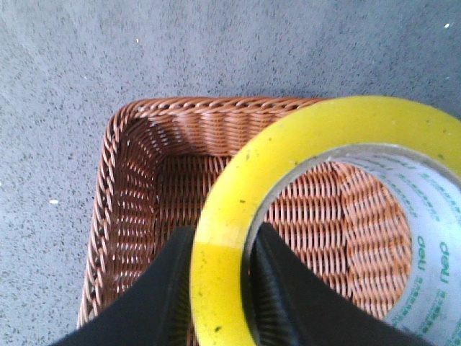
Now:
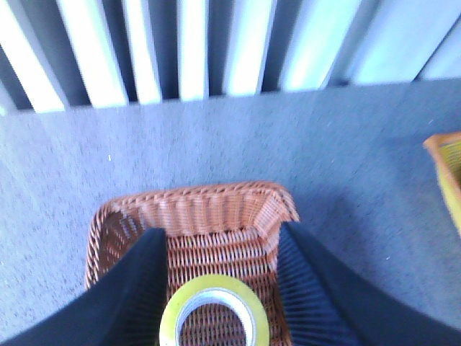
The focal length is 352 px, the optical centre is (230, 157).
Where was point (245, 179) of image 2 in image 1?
[319, 89]
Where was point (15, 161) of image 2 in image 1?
[15, 30]
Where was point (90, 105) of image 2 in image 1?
out of view
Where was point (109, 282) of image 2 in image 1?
on the gripper
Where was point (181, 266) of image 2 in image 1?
hidden
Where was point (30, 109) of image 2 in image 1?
out of view
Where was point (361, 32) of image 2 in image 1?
out of view
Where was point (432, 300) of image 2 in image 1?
out of view
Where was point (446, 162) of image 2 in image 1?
out of view
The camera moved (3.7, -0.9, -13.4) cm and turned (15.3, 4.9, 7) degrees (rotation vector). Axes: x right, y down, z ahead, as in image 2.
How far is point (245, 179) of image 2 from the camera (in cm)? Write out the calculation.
Same point in image 1: (319, 89)
Lens distortion: small
Corrected for the turn = (319, 89) rotated by (-15.3, -4.9, -7) degrees = (283, 176)
Shift in x = 283 − 245 = 38 px
Pixels from centre = 283 − 230 = 53 px
Depth = (focal length × move right − pixels from centre × move ahead) / shift = (352 × 3.7 − 53 × (-13.4)) / 38 = (1302.4 − (-710.2)) / 38 = 2012.6 / 38 = 53.0 cm
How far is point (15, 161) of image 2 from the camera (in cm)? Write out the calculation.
Same point in image 1: (15, 30)
Lens distortion: small
Corrected for the turn = (15, 30) rotated by (-15.3, -4.9, -7) degrees = (-25, 153)
Shift in x = -25 − 15 = -40 px
Pixels from centre = -25 − 230 = -255 px
Depth = (focal length × move right − pixels from centre × move ahead) / shift = (352 × 3.7 − (-255) × (-13.4)) / (-40) = (1302.4 − 3417) / (-40) = -2114.6 / (-40) = 52.9 cm
